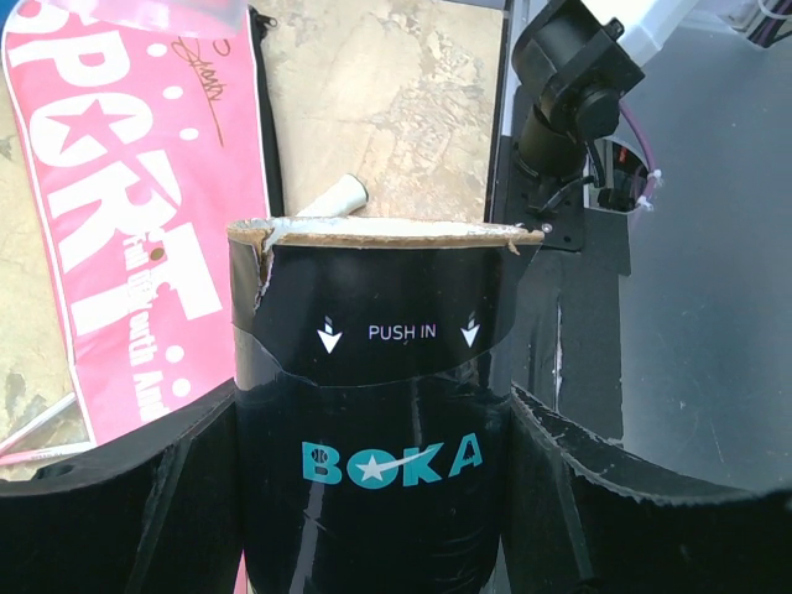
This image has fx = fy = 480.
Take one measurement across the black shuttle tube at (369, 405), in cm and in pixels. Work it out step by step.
Actual span ≈ 5.8 cm
Opposite edges: (238, 405), (509, 405)
Span in pixels = 509 − 238 = 271 px
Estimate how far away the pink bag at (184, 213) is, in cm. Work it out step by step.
Actual span ≈ 19.2 cm
Opposite edges: (41, 224), (282, 206)
Span in pixels = √((282 − 41)² + (224 − 206)²) = 242 px
Depth = focal length × actual span ÷ span in pixels = 480 × 19.2 ÷ 242 = 38.1 cm
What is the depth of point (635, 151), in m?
0.479
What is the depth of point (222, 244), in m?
0.365
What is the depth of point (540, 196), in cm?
44.1
